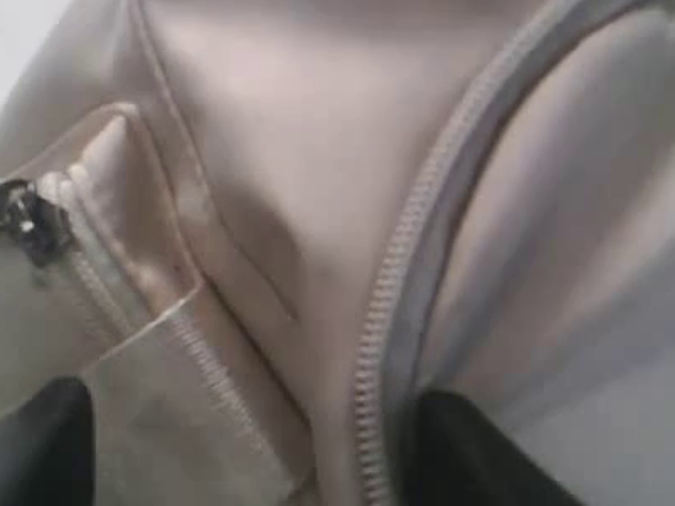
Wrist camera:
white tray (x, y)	no white tray in this image
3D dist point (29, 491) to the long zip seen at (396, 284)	5.4 cm
